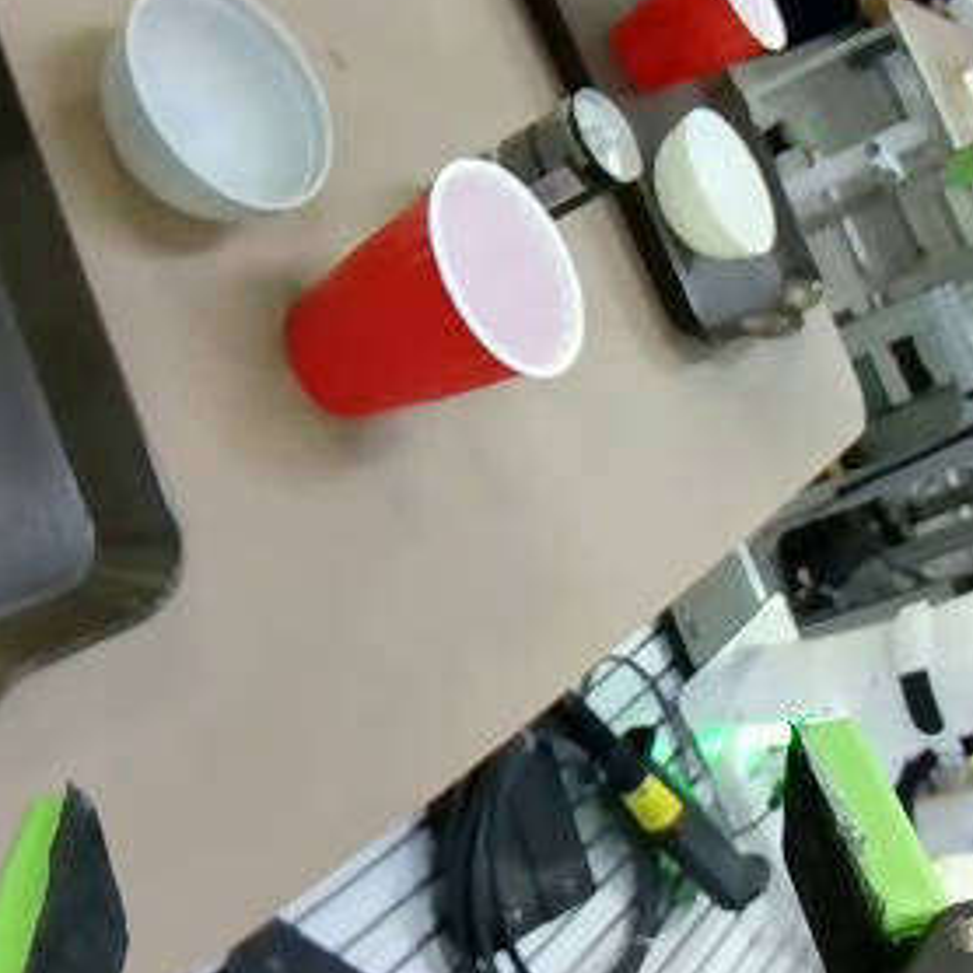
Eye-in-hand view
In normalised coordinates running from -1 at the right edge to +1 at the left edge, is the white bowl at pixel (218, 120)'s horizontal coordinate positive or negative?
positive
Suppose the white bowl at pixel (218, 120) moved straight down the image without any sideways drift. Would it end up in the left half of the frame?
yes
